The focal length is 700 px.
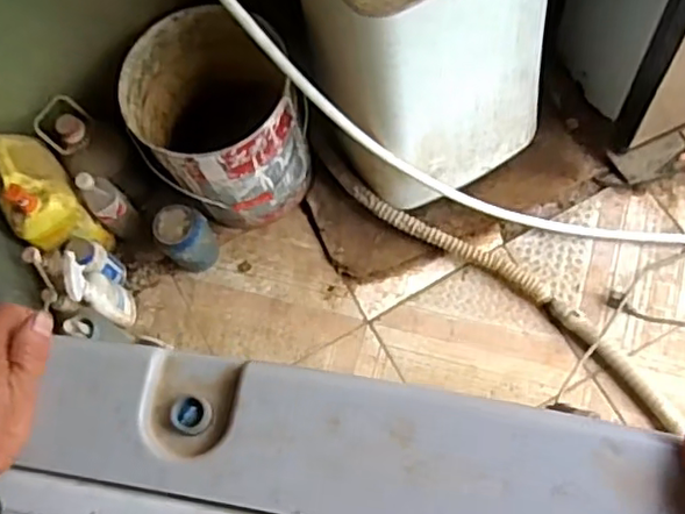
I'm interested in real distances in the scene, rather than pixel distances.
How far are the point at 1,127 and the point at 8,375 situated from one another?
3.235ft

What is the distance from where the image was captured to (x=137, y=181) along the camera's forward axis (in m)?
1.464

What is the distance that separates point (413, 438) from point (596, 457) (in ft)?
0.338

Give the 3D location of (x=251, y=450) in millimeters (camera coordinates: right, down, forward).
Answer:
(-56, 119, 419)

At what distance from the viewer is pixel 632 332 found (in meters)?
1.300

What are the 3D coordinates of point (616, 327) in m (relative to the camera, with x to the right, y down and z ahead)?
(0.508, 0.134, 1.302)

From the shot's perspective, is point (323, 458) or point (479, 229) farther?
point (479, 229)

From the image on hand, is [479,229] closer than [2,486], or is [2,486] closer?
[2,486]

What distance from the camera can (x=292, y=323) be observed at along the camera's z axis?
4.469 feet

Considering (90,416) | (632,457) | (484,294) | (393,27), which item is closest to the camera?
(632,457)

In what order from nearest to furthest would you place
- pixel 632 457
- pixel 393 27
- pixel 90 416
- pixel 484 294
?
pixel 632 457
pixel 90 416
pixel 393 27
pixel 484 294

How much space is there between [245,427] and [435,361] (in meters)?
0.925

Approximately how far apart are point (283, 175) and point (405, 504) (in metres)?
0.990

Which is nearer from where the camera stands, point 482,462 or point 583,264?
point 482,462

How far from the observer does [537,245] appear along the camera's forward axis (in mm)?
1377

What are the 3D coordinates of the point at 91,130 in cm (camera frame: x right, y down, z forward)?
(-46.5, -22.9, 132.0)

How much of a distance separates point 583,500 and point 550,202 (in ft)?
3.583

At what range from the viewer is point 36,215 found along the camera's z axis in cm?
123.8

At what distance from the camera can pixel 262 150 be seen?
3.993 ft

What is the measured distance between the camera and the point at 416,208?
4.530 ft

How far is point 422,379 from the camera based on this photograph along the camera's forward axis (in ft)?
4.279

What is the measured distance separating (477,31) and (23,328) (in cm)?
84.9

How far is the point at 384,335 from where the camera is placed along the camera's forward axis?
134.4 centimetres
